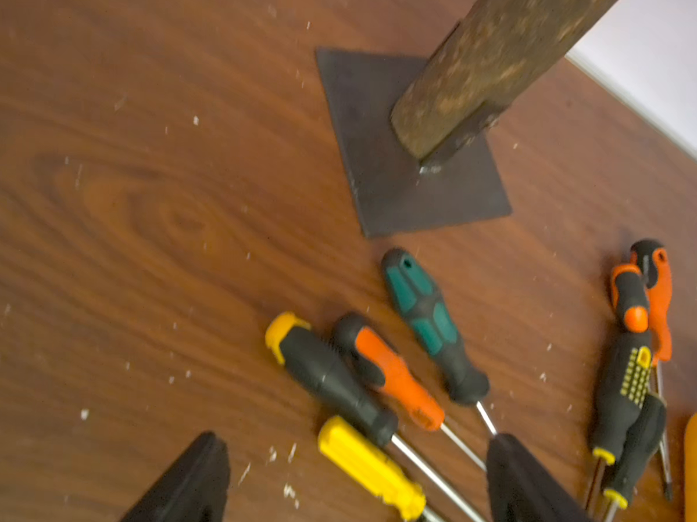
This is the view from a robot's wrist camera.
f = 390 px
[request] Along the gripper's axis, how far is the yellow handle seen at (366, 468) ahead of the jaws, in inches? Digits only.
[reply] 2.7
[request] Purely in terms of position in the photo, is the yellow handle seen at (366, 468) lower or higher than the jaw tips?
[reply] lower
